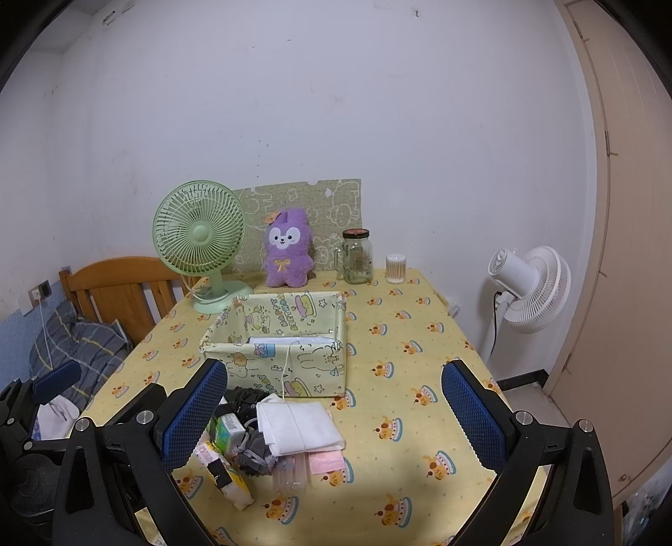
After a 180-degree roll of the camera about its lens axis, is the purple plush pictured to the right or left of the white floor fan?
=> Right.
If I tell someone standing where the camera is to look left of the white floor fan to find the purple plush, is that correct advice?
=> Yes.
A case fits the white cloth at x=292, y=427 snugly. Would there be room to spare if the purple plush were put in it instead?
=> No.
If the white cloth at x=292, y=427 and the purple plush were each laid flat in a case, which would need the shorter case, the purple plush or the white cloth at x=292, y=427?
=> The white cloth.
